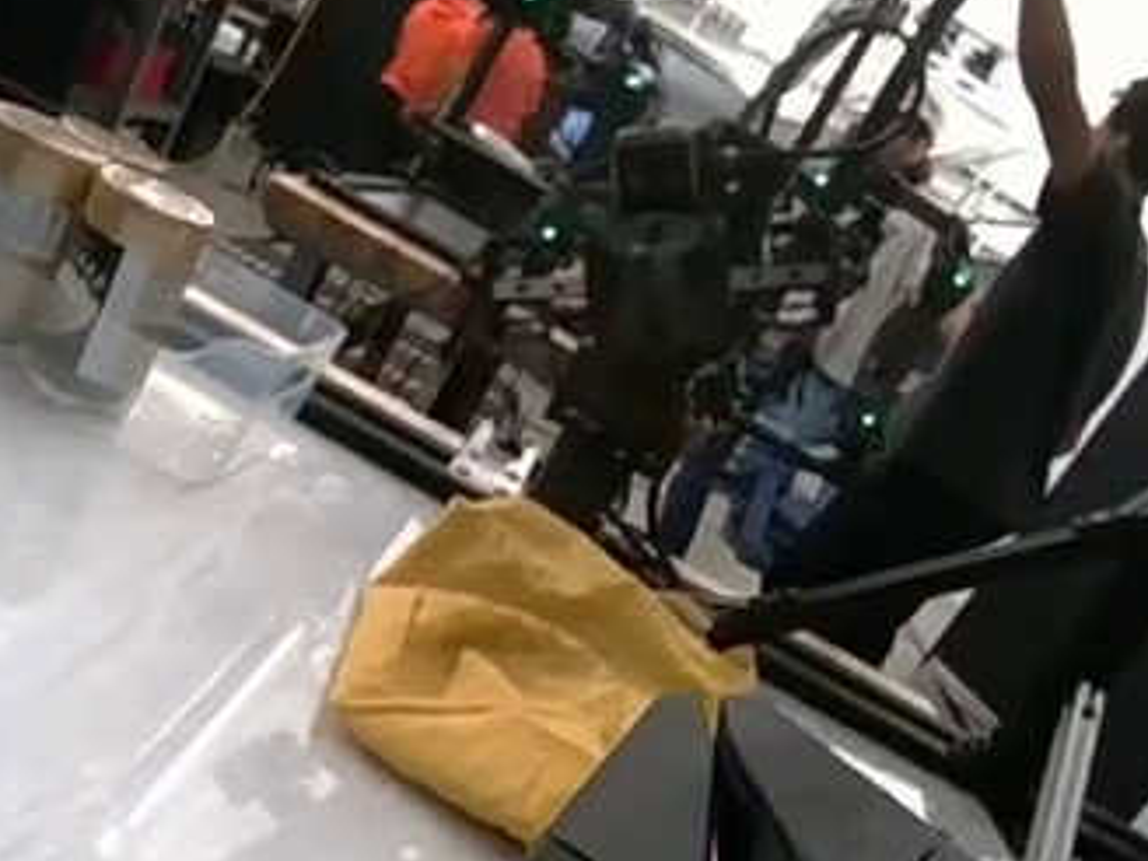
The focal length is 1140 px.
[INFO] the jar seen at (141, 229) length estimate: 0.121m.
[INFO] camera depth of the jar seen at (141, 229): 0.546m.
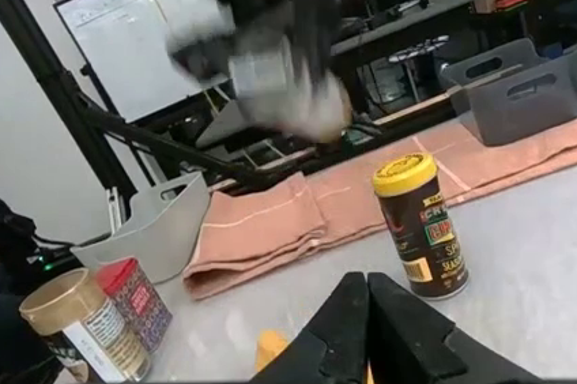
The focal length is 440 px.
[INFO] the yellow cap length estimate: 0.046m.
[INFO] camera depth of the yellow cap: 0.318m.
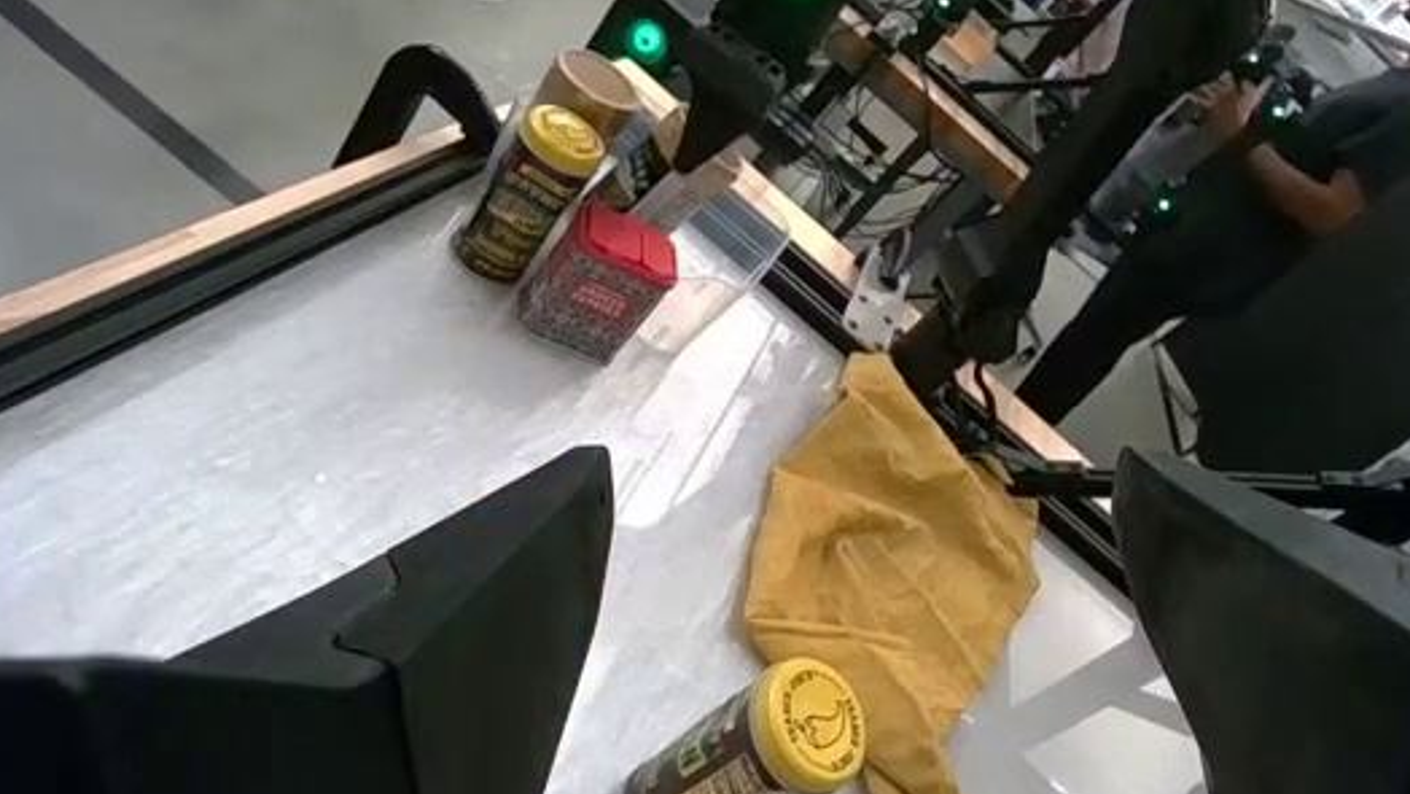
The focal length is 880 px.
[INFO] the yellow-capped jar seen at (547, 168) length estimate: 0.117m.
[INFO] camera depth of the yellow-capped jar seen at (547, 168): 0.498m.
